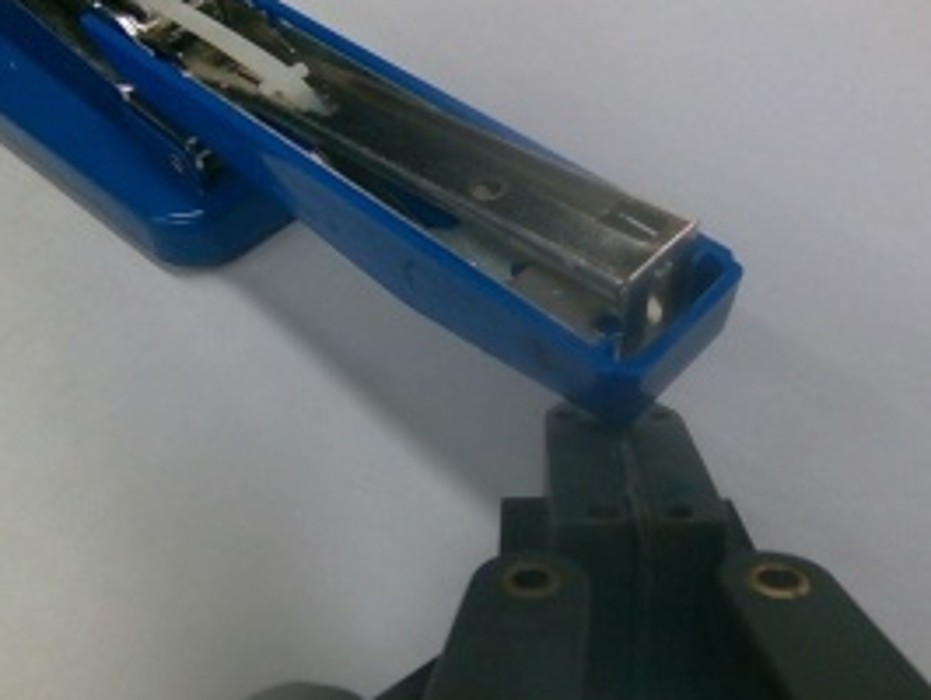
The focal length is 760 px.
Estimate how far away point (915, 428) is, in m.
0.128
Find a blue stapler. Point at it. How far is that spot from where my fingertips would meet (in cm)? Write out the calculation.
Where the fingertips would meet: at (598, 453), depth ~ 11.2 cm
Blue stapler: at (215, 120), depth ~ 11.7 cm
Forward = object depth - fingertip depth = 11.7 - 11.2 = 0.5 cm
Right of the fingertips ~ -5.9 cm
Down from the fingertips ~ -5.1 cm
Total distance = sqrt(forward**2 + right**2 + down**2) = sqrt(0.5**2 + (-5.9)**2 + (-5.1)**2) = 7.8 cm
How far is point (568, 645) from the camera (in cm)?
6.0
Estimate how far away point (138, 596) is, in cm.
10.7
